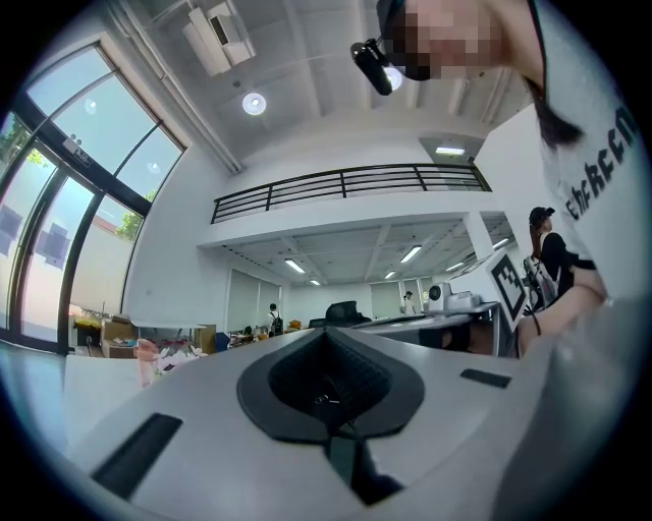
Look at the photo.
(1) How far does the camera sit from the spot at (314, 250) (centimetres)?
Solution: 380.1cm.
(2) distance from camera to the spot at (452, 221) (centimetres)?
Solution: 261.9cm.
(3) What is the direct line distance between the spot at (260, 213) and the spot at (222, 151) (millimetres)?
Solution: 2497mm.
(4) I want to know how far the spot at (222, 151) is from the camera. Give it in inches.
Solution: 122.5in.
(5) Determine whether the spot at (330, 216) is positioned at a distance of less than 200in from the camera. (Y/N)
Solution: Y.
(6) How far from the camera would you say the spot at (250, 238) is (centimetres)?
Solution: 267.7cm.
